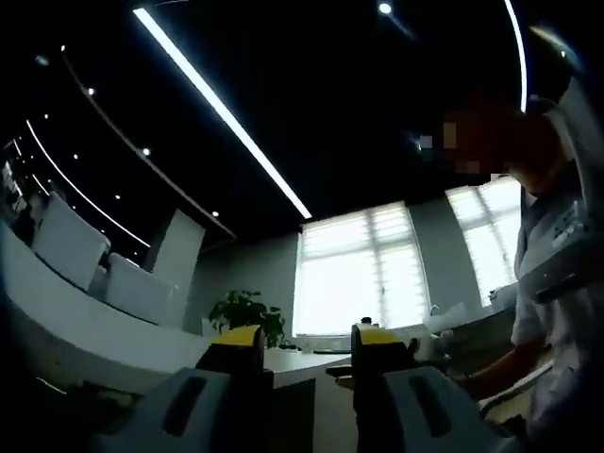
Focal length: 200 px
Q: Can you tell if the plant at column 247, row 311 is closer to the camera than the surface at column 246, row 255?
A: yes
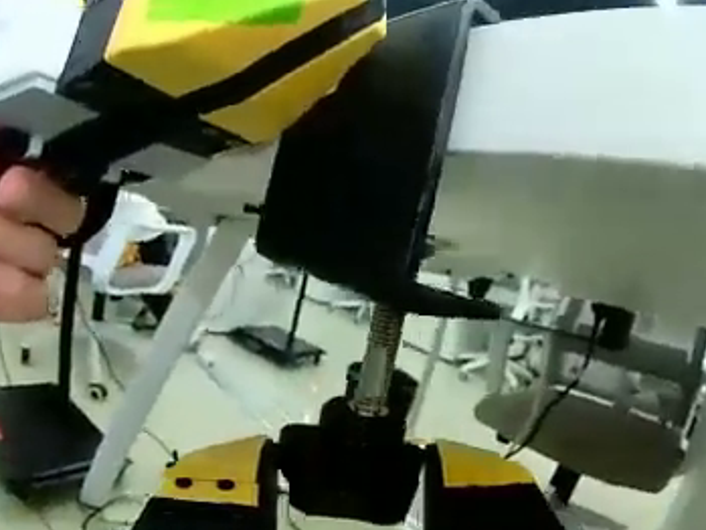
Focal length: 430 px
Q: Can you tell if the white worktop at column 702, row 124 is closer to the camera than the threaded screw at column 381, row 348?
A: yes
